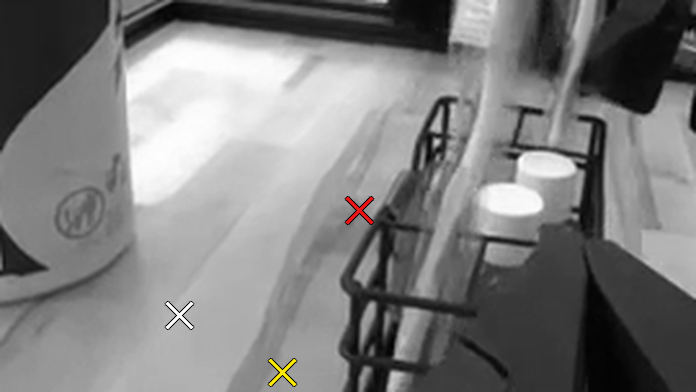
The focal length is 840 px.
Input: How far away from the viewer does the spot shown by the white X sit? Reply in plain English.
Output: About 39.8 cm.
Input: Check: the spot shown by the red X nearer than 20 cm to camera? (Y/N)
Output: N
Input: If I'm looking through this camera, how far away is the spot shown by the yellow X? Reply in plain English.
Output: Somewhere near 36.4 cm.
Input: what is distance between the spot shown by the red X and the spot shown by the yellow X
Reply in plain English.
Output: They're about 14.0 cm apart.
